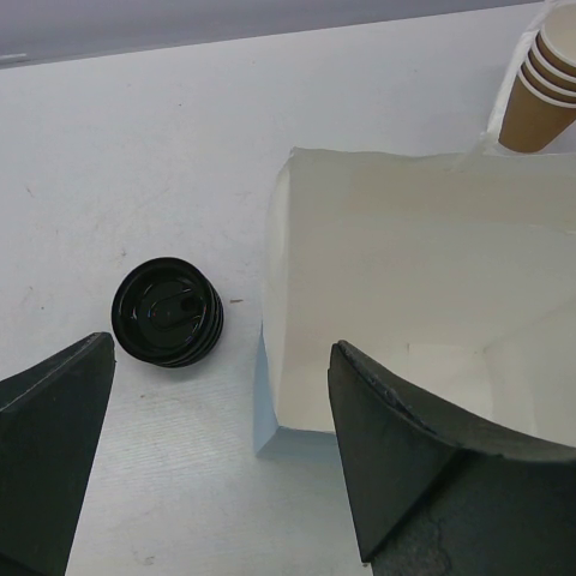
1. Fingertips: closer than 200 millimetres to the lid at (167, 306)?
Nope.
